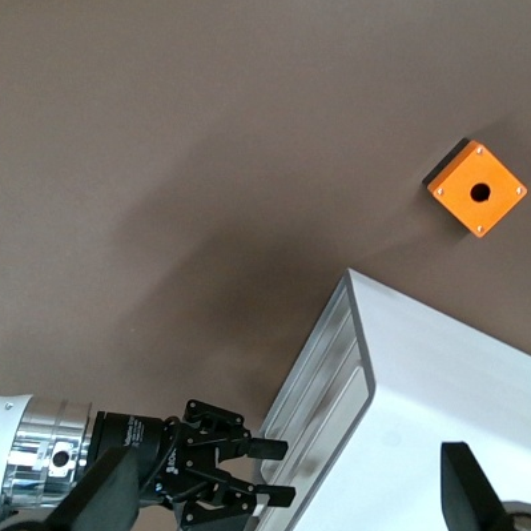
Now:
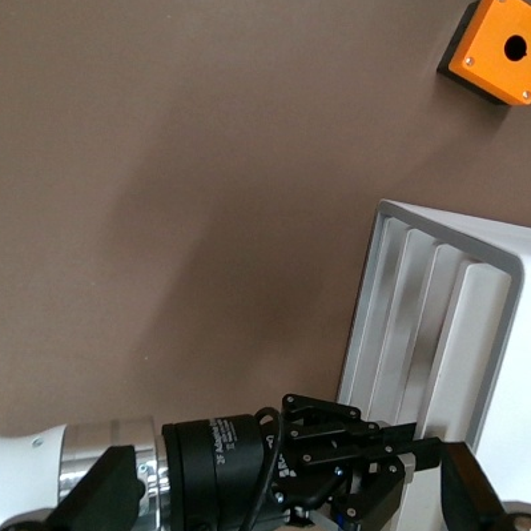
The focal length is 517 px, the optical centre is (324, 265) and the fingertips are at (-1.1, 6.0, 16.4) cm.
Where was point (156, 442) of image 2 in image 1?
[87, 423]
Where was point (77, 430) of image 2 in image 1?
[37, 402]
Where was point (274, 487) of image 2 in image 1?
[158, 479]
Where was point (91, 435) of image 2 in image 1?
[44, 408]
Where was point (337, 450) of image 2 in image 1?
[213, 465]
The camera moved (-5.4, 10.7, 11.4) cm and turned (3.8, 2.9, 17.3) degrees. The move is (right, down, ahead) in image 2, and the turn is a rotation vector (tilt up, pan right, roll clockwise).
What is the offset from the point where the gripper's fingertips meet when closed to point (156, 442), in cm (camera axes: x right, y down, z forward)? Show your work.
Match in image 1: (87, 423)
Lens distortion: small
Without the rotation = (87, 423) rotated by (-3.8, -2.9, -17.3) degrees = (114, 536)
Parallax in y = 536 - 442 = 94 px
Pixels from centre = 536 - 265 = 271 px
Depth = (focal length * move down - pixels from centre * move ahead) / parallax = (517 * 10.7 - 271 * 11.4) / 94 = (5531.9 - 3089.4) / 94 = 2442.5 / 94 = 26.0 cm
Right of the camera = (x - centre x) * depth / focal length = (156 - 324) * 26.0 / 517 = -8.4 cm
Down from the camera = (y - centre y) * depth / focal length = (442 - 265) * 26.0 / 517 = 8.9 cm
From the fingertips = (right, down, depth) - fingertips = (-8.4, 8.9, 26.0) - (-1.1, 6.0, 16.4) = (-7.3, 2.9, 9.6) cm
Would the fingertips close on that exact spot? no
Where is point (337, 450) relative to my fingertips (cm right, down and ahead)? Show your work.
Match in image 1: (213, 465)
Lens distortion: small
Without the rotation = (213, 465) rotated by (-3.8, -2.9, -17.3) degrees = (255, 536)
Parallax in y = 536 - 450 = 86 px
Pixels from centre = 536 - 265 = 271 px
Depth = (focal length * move down - pixels from centre * move ahead) / parallax = (517 * 10.7 - 271 * 11.4) / 86 = (5531.9 - 3089.4) / 86 = 2442.5 / 86 = 28.4 cm
Right of the camera = (x - centre x) * depth / focal length = (337 - 324) * 28.4 / 517 = 0.7 cm
Down from the camera = (y - centre y) * depth / focal length = (450 - 265) * 28.4 / 517 = 10.2 cm
From the fingertips = (right, down, depth) - fingertips = (0.7, 10.2, 28.4) - (-1.1, 6.0, 16.4) = (1.8, 4.2, 12.0) cm
Would the fingertips close on that exact spot? no
